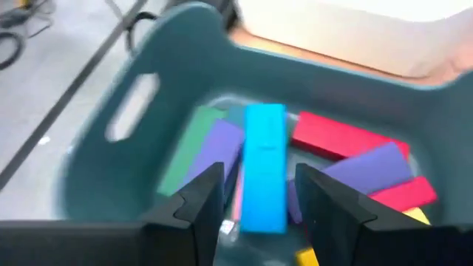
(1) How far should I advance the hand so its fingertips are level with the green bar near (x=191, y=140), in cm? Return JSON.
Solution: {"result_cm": 6.8}
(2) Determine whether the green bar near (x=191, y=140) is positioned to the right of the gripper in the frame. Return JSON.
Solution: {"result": false}
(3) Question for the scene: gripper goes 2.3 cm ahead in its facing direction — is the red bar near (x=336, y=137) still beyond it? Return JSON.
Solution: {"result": true}
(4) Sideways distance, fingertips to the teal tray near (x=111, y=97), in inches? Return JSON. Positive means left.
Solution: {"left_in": 3.0}
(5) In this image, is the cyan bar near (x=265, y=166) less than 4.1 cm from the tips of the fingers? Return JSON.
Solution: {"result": true}
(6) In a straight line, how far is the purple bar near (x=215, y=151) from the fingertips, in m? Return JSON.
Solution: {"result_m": 0.050}
